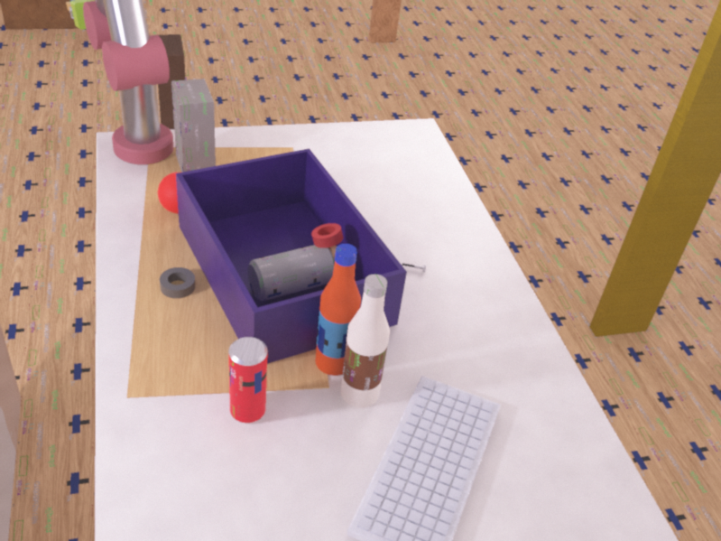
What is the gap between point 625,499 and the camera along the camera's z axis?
1.137 metres

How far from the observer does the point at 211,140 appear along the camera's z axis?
157.0cm

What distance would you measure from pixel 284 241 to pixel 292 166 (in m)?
0.147

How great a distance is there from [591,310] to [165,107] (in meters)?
1.644

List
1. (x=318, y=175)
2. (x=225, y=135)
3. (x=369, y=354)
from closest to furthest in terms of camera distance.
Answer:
(x=369, y=354), (x=318, y=175), (x=225, y=135)

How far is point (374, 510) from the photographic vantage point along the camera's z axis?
1.065 m

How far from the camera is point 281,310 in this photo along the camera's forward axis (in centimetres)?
119.8

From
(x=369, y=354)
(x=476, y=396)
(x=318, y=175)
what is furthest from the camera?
(x=318, y=175)

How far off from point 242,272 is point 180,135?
0.327 m

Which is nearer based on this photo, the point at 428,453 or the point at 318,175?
the point at 428,453

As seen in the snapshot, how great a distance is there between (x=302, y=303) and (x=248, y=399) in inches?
6.68

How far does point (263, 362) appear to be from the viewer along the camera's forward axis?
1.100 meters

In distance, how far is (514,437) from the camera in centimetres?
120.2

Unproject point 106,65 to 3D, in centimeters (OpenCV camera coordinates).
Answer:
(-49.0, -39.6, 154.5)

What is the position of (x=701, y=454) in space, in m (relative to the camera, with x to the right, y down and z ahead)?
(0.970, 0.524, 2.275)

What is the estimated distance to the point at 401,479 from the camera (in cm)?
111.0

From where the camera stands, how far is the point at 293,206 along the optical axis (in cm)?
157.4

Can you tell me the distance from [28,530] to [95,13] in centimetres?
120.3

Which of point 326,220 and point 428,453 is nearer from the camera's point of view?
point 428,453

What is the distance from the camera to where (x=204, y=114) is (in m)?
1.527

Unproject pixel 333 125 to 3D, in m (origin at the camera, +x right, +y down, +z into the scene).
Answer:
(-0.062, -0.330, 1.828)

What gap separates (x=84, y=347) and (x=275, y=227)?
3.621ft

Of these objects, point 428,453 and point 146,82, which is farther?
point 146,82
